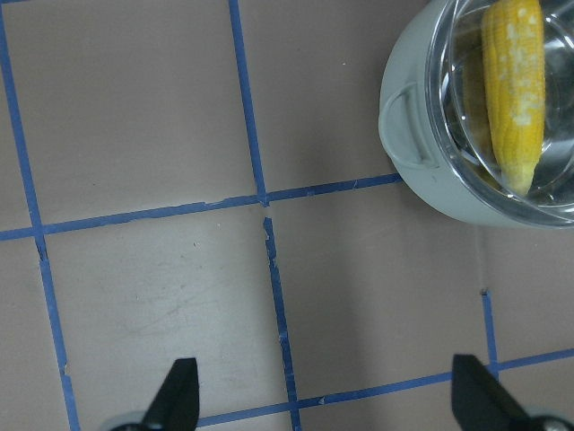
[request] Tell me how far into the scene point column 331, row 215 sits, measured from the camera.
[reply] 46.0 cm.
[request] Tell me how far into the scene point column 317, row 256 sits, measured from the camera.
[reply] 46.2 cm.
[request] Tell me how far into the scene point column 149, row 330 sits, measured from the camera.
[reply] 45.2 cm.
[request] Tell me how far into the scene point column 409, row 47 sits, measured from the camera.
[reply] 36.3 cm.
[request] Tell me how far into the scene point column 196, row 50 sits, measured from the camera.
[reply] 43.6 cm.
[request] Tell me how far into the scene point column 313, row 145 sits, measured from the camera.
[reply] 45.3 cm.
